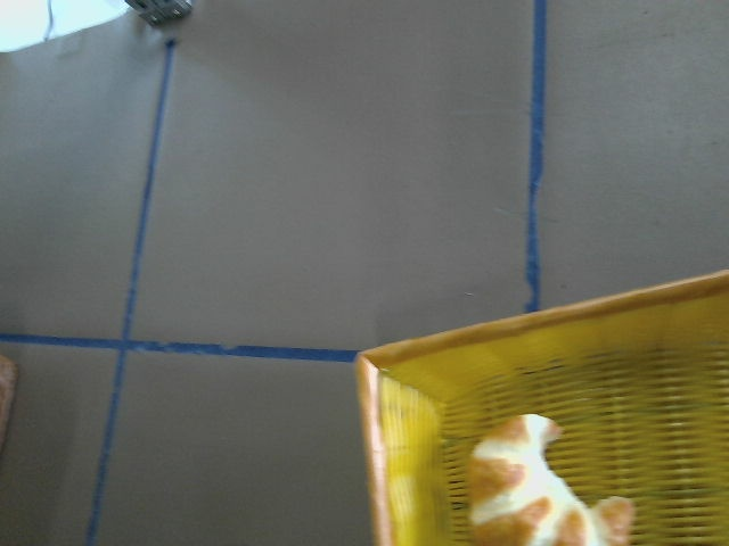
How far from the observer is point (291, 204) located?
484mm

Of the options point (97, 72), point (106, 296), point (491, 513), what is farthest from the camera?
point (97, 72)

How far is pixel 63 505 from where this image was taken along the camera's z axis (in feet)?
1.71

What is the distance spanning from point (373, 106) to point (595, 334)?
27.2 cm

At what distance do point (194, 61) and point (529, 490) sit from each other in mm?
529

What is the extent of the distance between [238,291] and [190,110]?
215 mm

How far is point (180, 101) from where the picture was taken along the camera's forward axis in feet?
1.87

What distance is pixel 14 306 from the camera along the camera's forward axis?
614 mm

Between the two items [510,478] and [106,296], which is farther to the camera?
[106,296]

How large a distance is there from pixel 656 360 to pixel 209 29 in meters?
0.54

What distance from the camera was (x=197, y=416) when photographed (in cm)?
47.7

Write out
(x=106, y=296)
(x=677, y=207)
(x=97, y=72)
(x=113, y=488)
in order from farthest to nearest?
(x=97, y=72) → (x=106, y=296) → (x=113, y=488) → (x=677, y=207)

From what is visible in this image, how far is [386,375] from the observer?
13.83 inches

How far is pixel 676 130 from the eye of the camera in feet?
1.20

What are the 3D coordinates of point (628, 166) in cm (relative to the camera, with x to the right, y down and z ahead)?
(18.6, -7.4, 37.3)

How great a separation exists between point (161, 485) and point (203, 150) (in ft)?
1.07

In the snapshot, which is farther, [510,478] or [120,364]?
[120,364]

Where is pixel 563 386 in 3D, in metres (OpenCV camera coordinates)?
(0.132, 0.077, 0.353)

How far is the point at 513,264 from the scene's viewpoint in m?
0.39

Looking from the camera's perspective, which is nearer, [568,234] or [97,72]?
[568,234]

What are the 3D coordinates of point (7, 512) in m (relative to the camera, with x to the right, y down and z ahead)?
(-0.376, 0.254, 0.549)

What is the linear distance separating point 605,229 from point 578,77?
12.1cm

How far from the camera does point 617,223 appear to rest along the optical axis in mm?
368
